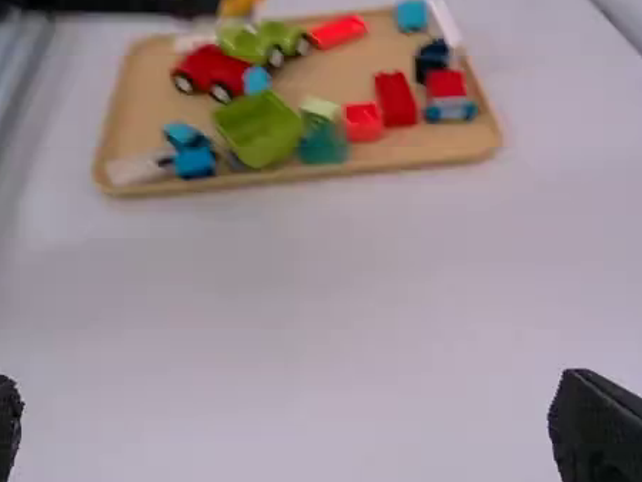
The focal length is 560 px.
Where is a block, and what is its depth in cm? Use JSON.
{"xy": [395, 100], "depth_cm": 53.3}
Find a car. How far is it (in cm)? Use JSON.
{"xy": [206, 70], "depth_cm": 58.8}
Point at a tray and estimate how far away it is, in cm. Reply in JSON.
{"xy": [146, 100], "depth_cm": 60.7}
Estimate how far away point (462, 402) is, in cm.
35.3
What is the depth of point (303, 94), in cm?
58.6
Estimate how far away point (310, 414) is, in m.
0.359
